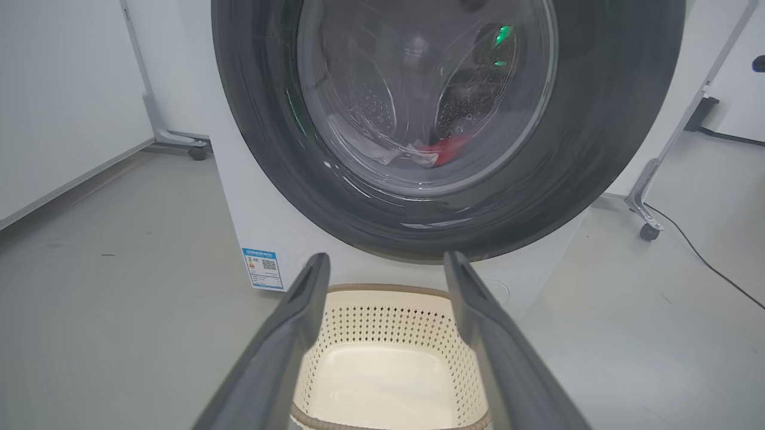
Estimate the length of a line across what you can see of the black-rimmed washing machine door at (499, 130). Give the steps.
True size ≈ 38.5 cm
Edge pixels: (239, 130), (648, 130)
Apparent size = 648 − 239 = 409 px
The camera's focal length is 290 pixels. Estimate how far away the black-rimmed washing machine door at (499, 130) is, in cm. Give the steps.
Depth = focal length × true size / apparent size = 290 × 38.5 / 409 = 27.3 cm
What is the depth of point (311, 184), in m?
0.343
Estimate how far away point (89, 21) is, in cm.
67.0
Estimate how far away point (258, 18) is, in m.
0.253
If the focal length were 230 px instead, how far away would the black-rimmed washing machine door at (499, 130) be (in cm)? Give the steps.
Depth = focal length × true size / apparent size = 230 × 38.5 / 409 = 21.7 cm
